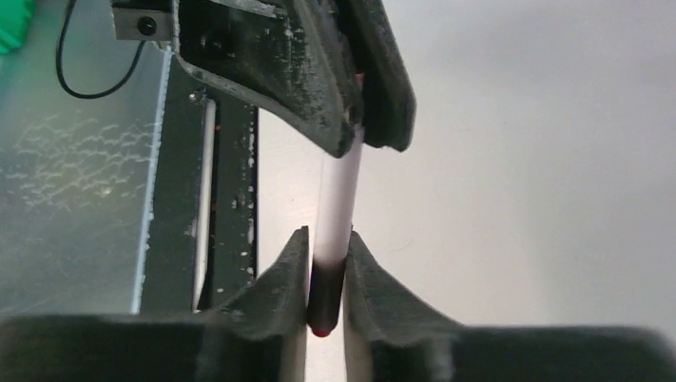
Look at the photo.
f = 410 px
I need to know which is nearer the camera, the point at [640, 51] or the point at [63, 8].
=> point at [640, 51]
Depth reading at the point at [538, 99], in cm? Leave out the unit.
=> 34.2
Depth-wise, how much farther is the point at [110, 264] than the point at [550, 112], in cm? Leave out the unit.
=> 8.2
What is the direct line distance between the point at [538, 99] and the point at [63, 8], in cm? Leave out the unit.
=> 72.6
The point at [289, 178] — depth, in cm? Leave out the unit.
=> 39.2
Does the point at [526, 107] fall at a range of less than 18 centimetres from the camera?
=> Nope.
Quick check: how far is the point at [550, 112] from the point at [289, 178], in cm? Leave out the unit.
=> 23.3
